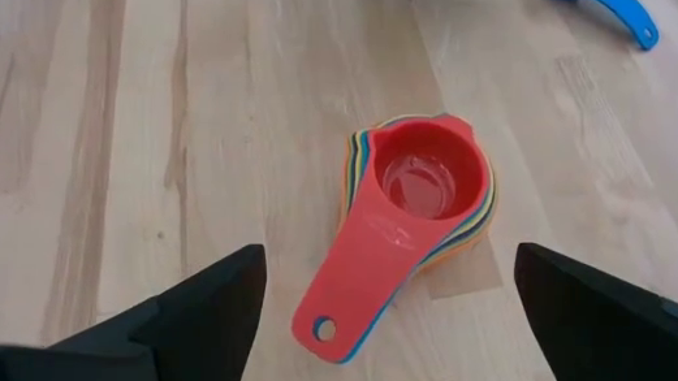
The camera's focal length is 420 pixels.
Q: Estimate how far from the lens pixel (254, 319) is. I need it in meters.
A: The camera is 0.097 m from pixel (254, 319).
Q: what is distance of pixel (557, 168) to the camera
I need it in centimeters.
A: The depth is 29.9 cm.
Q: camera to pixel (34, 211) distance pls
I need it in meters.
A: Around 0.253 m.
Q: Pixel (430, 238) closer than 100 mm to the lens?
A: nope
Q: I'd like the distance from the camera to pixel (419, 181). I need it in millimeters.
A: Approximately 231 mm.
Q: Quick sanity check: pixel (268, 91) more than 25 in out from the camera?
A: nope
